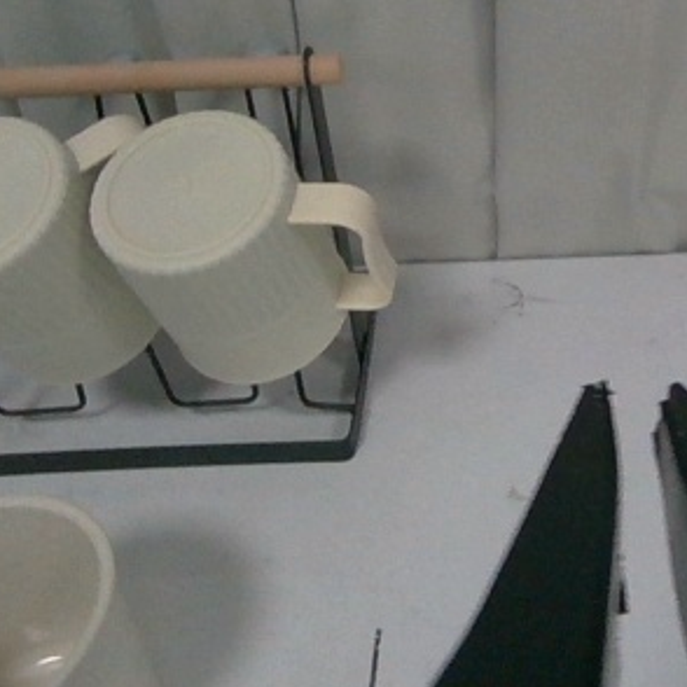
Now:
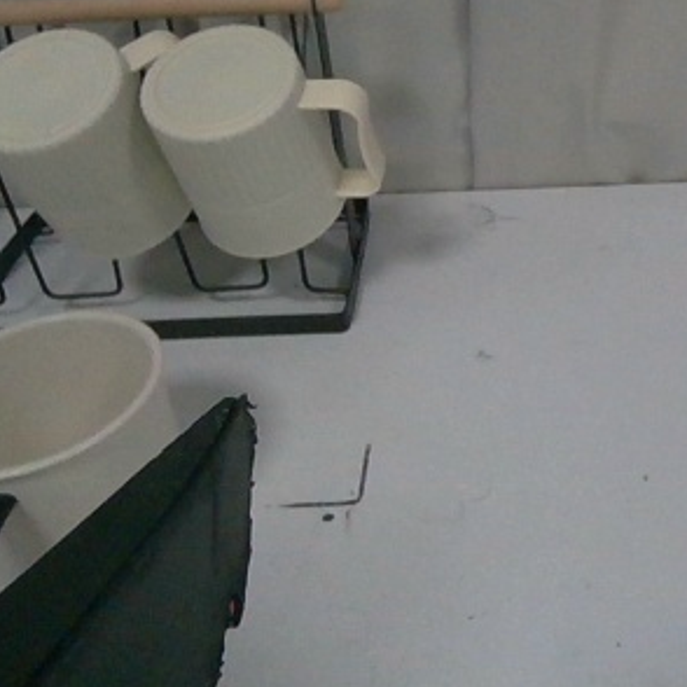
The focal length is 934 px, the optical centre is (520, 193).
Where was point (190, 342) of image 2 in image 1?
[165, 472]
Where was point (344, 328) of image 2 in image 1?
[349, 455]
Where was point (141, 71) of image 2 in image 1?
[93, 171]
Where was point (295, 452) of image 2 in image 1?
[290, 638]
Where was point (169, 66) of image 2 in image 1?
[125, 169]
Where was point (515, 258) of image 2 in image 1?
[549, 355]
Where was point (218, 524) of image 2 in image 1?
on the gripper
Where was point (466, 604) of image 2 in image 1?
out of view
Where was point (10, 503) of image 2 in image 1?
out of view
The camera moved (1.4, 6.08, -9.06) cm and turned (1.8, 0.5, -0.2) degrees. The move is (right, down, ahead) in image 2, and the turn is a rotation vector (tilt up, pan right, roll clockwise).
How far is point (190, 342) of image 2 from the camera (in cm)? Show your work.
Same point in image 1: (165, 472)
Lens distortion: small
Without the rotation = (165, 472) rotated by (-1.8, -0.5, 0.2) degrees = (151, 504)
Shift in y = 504 - 342 = 162 px
Pixels from centre = 504 - 193 = 311 px
Depth = (focal length · move down - pixels from centre · move ahead) / shift = (934 · 6.08 - 311 · (-9.06)) / 162 = (5678.72 - (-2817.66)) / 162 = 8496.38 / 162 = 52.4 cm
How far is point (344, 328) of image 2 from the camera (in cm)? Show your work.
Same point in image 1: (349, 455)
Lens distortion: small
Without the rotation = (349, 455) rotated by (-1.8, -0.5, 0.2) degrees = (338, 487)
Shift in y = 487 - 328 = 159 px
Pixels from centre = 487 - 193 = 294 px
Depth = (focal length · move down - pixels from centre · move ahead) / shift = (934 · 6.08 - 294 · (-9.06)) / 159 = (5678.72 - (-2663.64)) / 159 = 8342.36 / 159 = 52.5 cm
